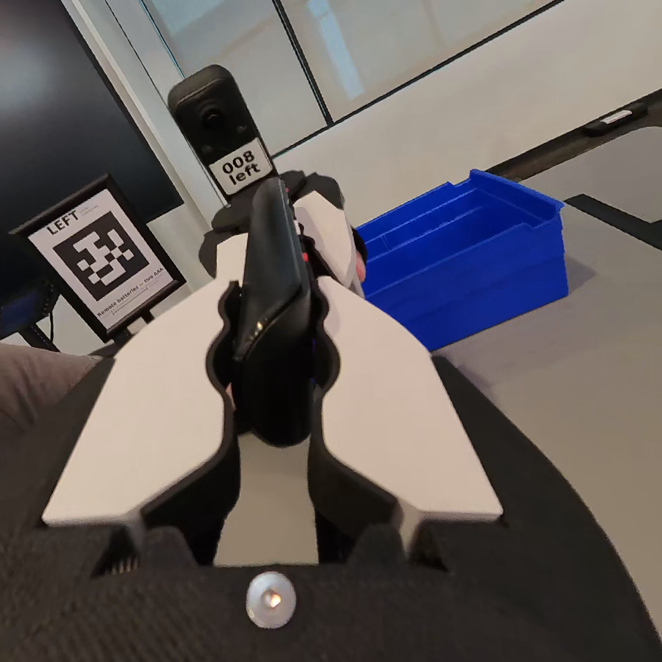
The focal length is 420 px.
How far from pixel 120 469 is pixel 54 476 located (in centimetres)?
1.0

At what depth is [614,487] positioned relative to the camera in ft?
0.997

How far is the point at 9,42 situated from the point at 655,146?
166.3 cm

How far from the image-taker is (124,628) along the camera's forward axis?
47mm

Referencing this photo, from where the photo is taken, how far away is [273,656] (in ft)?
0.156

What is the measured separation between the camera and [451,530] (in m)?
0.066

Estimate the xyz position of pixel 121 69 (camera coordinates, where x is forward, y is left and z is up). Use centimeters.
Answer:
(212.5, 118.3, 146.5)

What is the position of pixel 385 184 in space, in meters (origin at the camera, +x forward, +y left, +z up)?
(2.878, -0.336, 1.015)

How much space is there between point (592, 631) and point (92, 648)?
5.8 cm

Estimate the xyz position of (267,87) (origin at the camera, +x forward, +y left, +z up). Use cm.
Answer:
(258.8, 43.2, 158.1)

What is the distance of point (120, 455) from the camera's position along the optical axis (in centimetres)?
7.0

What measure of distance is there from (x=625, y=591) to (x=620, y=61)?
3406mm

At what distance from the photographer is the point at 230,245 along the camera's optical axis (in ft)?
0.822

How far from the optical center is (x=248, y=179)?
11.66 inches

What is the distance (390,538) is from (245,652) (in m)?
0.024

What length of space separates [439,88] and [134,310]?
245.4 cm

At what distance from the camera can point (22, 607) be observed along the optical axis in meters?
0.051

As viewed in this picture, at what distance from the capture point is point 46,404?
0.403 m
